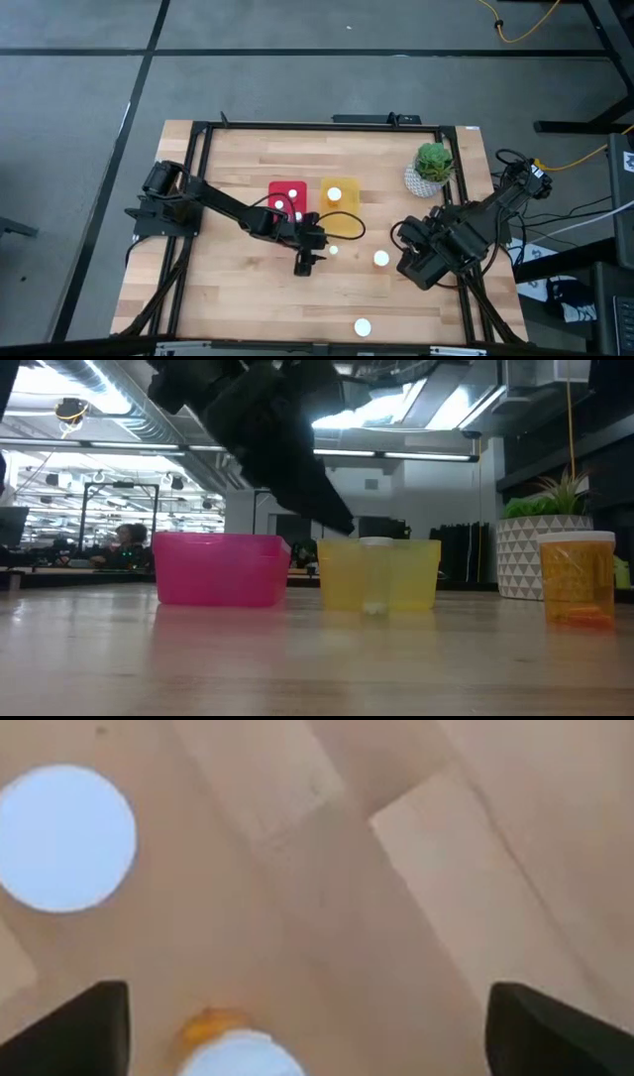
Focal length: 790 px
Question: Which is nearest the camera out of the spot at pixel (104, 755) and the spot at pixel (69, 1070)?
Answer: The spot at pixel (69, 1070)

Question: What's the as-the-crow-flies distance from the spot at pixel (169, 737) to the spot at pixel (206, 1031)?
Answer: 4 inches

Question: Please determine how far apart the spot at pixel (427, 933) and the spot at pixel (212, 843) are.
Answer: 4 inches

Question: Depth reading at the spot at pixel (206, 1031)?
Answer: 12 inches

